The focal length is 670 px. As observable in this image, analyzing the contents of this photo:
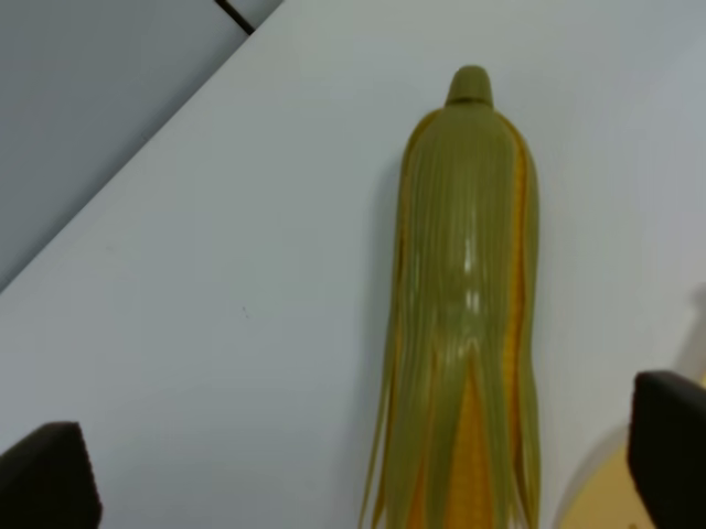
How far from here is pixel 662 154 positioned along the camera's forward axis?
0.234 m

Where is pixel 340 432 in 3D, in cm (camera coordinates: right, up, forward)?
(-0.4, -6.5, 25.5)

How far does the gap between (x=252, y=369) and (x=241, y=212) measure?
0.074 meters

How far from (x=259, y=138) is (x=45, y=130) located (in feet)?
0.348

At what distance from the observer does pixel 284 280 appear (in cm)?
28.6

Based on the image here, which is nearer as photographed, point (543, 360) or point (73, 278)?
point (543, 360)

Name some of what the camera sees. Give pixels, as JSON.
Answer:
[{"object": "corn", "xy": [469, 277]}]

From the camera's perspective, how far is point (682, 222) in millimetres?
224

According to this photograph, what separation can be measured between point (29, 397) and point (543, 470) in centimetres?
24.1

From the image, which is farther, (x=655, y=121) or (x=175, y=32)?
(x=175, y=32)

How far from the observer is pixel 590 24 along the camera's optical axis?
0.261 m

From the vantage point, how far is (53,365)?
324 millimetres

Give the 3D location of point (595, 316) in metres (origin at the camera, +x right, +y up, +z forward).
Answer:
(0.082, -0.019, 0.227)

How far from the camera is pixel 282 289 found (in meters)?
0.285

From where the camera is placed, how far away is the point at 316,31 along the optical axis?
318mm

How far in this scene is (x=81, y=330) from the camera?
32.4 centimetres

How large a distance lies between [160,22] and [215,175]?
0.079m
